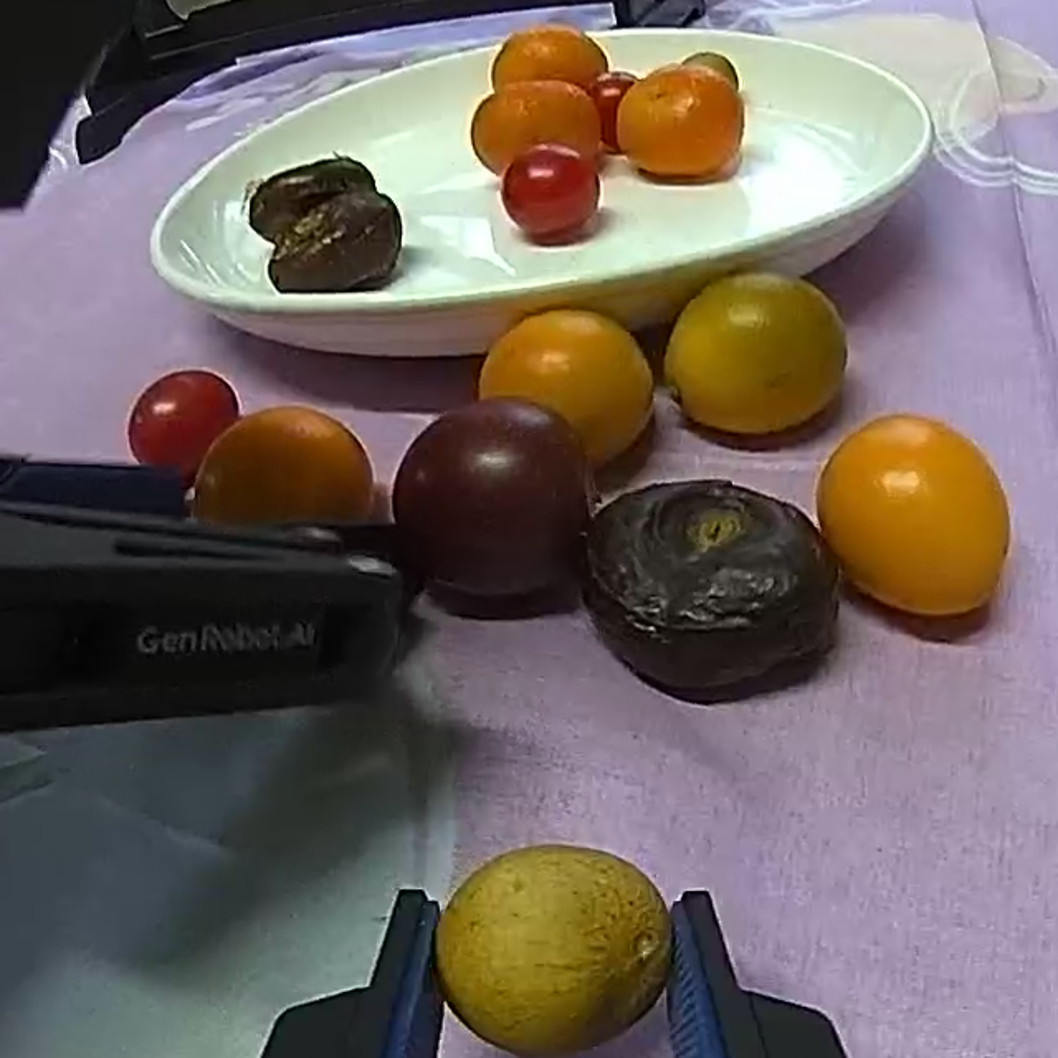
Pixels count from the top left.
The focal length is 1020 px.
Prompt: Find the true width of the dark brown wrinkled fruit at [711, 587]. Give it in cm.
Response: I'd estimate 4.4 cm.

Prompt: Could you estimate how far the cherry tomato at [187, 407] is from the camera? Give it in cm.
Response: Looks like 24.2 cm.

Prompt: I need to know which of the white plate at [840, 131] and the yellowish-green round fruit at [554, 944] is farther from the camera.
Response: It's the white plate.

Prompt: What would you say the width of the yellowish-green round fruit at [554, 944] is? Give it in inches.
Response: Close to 1.0 in.

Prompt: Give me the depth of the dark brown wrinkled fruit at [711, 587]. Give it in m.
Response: Its depth is about 0.170 m.

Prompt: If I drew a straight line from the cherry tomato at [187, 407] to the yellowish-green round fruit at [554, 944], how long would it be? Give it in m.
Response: ~0.191 m

